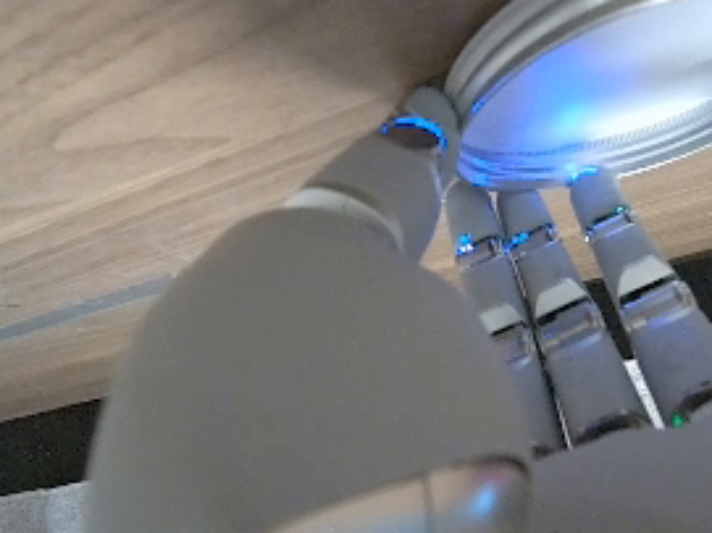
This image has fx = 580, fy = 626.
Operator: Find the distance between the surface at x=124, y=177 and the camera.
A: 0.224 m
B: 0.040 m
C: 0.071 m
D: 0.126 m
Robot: D
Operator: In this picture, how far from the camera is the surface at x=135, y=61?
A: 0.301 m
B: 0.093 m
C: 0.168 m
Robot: B
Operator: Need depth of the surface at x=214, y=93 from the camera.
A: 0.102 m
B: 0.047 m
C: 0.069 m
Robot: A
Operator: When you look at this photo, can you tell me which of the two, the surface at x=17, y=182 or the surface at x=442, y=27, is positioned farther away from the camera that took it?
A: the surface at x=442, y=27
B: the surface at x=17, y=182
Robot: B
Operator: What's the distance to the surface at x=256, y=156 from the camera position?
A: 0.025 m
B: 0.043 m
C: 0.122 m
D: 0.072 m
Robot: C
